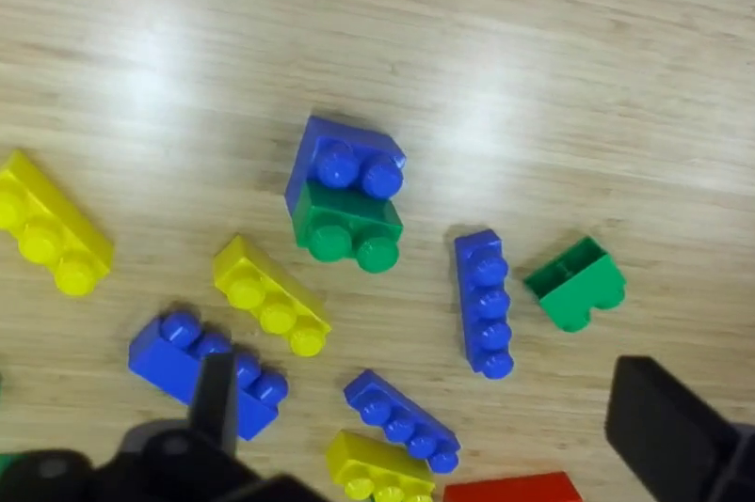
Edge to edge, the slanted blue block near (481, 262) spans 4.0 cm.
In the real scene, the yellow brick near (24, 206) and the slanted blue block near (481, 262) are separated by 32.3 cm, point to point.
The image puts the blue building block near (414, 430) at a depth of 60.6 cm.
